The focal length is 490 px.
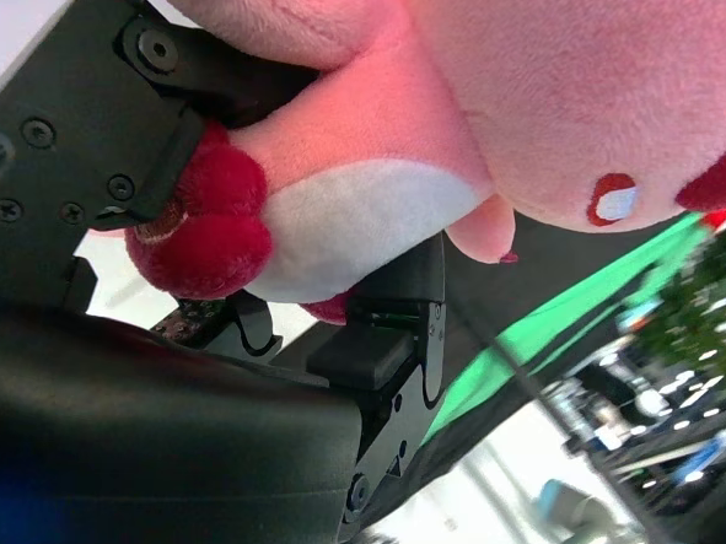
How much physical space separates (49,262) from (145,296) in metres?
0.29

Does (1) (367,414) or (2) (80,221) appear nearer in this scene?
(2) (80,221)

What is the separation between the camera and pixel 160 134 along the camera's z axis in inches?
2.96

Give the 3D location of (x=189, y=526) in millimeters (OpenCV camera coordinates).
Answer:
(-22, 33, 62)

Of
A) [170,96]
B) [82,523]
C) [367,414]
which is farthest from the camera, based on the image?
[367,414]

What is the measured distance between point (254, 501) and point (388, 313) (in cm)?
6.7

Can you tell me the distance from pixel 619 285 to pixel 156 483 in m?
1.09

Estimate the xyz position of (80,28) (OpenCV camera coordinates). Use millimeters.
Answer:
(-38, -33, 66)

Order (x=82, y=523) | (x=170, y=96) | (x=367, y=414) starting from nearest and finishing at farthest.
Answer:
1. (x=82, y=523)
2. (x=170, y=96)
3. (x=367, y=414)

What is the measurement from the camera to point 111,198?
7.0 cm

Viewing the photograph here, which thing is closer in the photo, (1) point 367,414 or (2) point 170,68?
(2) point 170,68

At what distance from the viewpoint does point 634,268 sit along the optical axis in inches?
36.60

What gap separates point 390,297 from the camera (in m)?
0.13

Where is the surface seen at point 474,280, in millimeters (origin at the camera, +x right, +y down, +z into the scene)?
(179, 14, 772)

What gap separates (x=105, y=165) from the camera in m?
0.07

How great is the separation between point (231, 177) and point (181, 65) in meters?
0.02

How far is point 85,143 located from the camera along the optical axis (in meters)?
0.07

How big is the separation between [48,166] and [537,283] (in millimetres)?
783

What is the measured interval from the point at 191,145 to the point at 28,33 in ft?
0.55

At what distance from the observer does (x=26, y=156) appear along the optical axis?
0.204 ft

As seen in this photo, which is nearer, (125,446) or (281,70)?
(125,446)

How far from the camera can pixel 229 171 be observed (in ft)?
0.27

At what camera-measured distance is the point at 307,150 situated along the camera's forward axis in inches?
3.33
